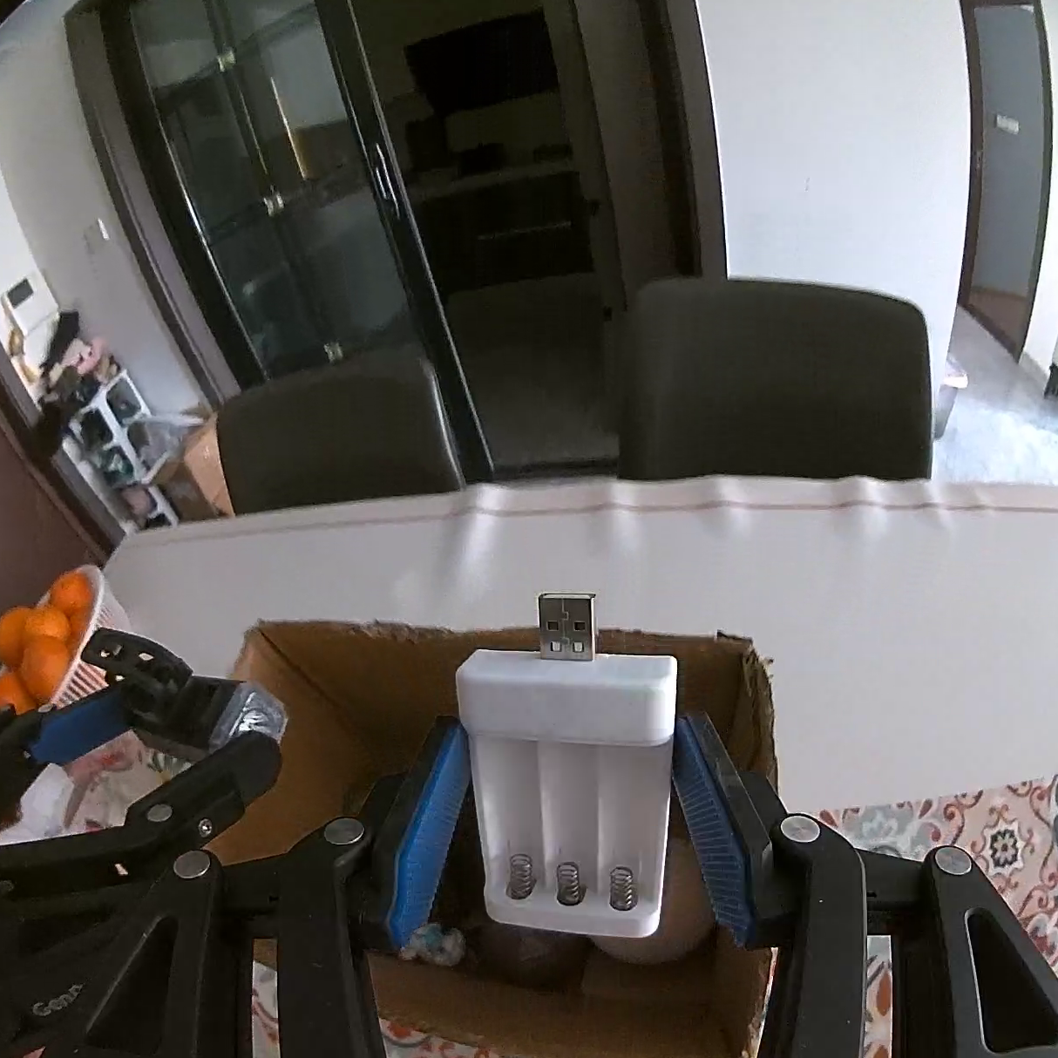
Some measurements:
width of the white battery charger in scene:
4.5 cm
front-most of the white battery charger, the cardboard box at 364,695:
The white battery charger
